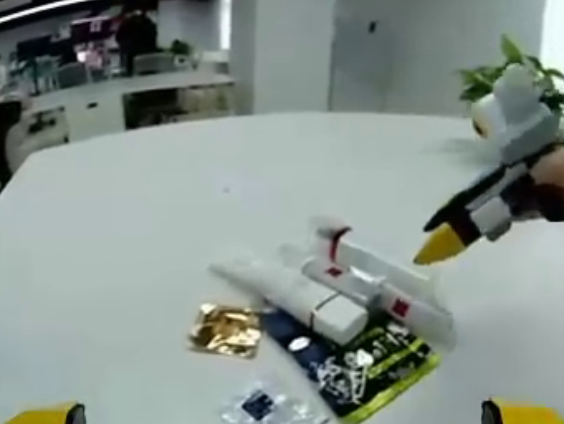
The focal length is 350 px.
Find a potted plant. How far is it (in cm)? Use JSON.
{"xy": [513, 53], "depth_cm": 73.2}
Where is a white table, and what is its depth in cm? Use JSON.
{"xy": [109, 265], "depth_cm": 40.1}
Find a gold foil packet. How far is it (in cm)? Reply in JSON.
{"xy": [225, 328], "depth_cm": 32.5}
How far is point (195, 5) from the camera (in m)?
4.489
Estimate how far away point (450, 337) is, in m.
0.319
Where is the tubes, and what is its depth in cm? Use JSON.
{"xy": [353, 269], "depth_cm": 35.4}
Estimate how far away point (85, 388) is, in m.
0.256
